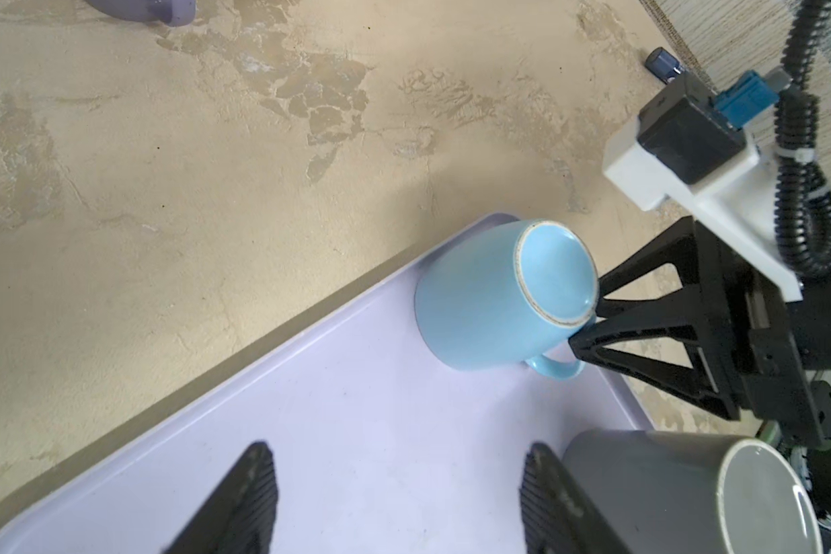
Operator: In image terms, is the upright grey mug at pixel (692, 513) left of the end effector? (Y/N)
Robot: N
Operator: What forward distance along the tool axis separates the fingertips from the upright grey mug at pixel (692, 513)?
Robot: Approximately 79 mm.
